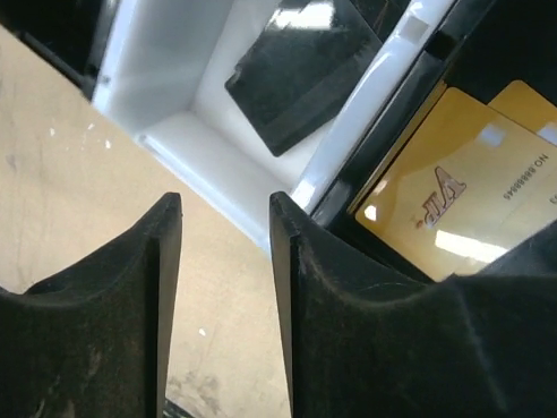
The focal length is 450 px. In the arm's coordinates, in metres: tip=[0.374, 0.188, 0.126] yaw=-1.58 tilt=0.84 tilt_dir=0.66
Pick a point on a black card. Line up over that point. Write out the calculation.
Black card: at (322, 51)
Spot straight below the gripper: (342, 138)
Offset right in the image ≈ -0.012 m
Offset up in the image ≈ 0.045 m
Image right, in the arm's axes = (cos(yaw), sin(yaw)) = (cos(-1.58), sin(-1.58)) = (-0.009, -1.000)
Image up, in the arm's axes = (-sin(yaw), cos(yaw)) = (1.000, -0.009)
Move = offset right * image right + offset up * image up = -0.012 * (-0.009, -1.000) + 0.045 * (1.000, -0.009) = (0.045, 0.012) m
Goal = tip + move = (0.374, 0.188) + (0.045, 0.012) = (0.419, 0.200) m
Distance to move = sqrt(0.045^2 + 0.012^2) = 0.047 m
Lined up before moving (within 0.02 m)? 0.047 >= 0.02, so no
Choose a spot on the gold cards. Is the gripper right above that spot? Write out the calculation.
Gold cards: at (469, 198)
Spot straight below the gripper: (342, 138)
Offset right in the image ≈ 0.063 m
Offset up in the image ≈ -0.020 m
Image right, in the arm's axes = (cos(yaw), sin(yaw)) = (cos(-1.58), sin(-1.58)) = (-0.009, -1.000)
Image up, in the arm's axes = (-sin(yaw), cos(yaw)) = (1.000, -0.009)
Move = offset right * image right + offset up * image up = 0.063 * (-0.009, -1.000) + (-0.020) * (1.000, -0.009) = (-0.021, -0.063) m
Goal = tip + move = (0.374, 0.188) + (-0.021, -0.063) = (0.353, 0.125) m
Distance to move = sqrt((-0.021)^2 + (-0.063)^2) = 0.066 m
Lined up (within 0.02 m)? 0.066 >= 0.02, so no
